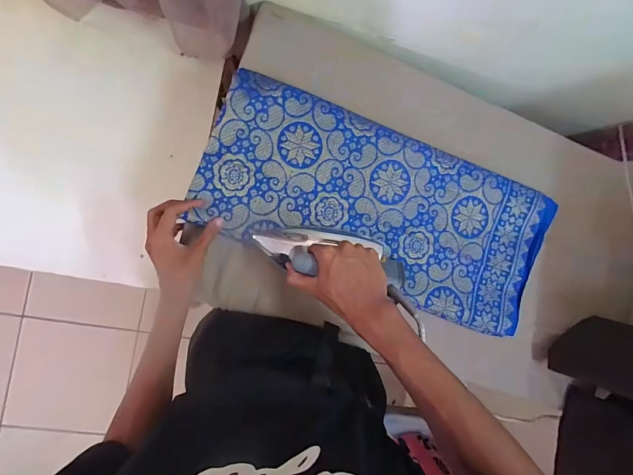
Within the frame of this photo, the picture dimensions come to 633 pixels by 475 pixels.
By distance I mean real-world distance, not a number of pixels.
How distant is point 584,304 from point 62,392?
1.838 metres

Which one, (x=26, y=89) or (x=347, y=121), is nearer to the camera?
(x=347, y=121)

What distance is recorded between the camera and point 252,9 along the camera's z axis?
0.528m

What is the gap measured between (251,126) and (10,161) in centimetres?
48.6

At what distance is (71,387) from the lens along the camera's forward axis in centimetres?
144.4

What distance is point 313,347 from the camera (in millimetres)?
449

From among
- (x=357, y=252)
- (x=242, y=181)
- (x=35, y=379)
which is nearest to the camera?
(x=357, y=252)

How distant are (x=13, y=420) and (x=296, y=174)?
1.637 m

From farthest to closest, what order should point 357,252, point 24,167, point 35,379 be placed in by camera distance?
point 35,379 > point 24,167 > point 357,252

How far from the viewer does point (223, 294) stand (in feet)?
1.720

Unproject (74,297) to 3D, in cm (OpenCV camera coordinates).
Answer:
(-100.5, 24.6, 139.7)

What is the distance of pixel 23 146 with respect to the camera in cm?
62.0

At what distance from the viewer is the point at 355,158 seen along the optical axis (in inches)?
20.54

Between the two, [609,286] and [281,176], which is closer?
[281,176]

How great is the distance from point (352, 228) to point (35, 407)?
1.615 meters

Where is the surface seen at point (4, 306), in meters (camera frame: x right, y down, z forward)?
(-1.186, 0.261, 1.284)

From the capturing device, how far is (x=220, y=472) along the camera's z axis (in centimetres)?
26.1

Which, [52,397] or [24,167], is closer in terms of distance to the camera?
[24,167]

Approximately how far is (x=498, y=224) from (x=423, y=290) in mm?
178

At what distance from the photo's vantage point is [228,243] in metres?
0.520

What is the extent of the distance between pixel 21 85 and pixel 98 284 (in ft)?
3.481

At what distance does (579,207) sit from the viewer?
2.142 feet

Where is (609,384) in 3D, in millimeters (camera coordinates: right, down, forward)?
(449, 223, 521)
